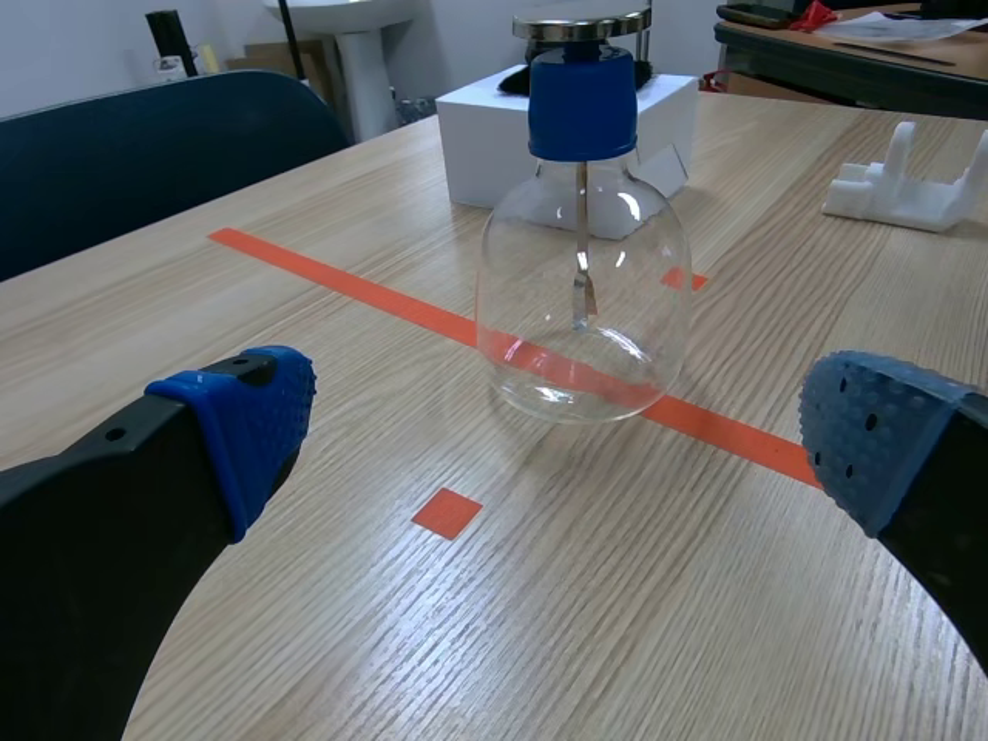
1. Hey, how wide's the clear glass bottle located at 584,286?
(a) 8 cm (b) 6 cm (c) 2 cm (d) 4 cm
a
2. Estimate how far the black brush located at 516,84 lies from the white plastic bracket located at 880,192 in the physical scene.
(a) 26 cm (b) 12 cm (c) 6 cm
a
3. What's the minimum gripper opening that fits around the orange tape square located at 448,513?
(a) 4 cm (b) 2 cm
b
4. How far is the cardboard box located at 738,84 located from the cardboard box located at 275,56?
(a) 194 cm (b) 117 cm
a
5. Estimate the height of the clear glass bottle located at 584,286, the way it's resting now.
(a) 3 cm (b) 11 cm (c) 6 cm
b
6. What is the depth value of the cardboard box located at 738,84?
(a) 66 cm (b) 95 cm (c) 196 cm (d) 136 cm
b
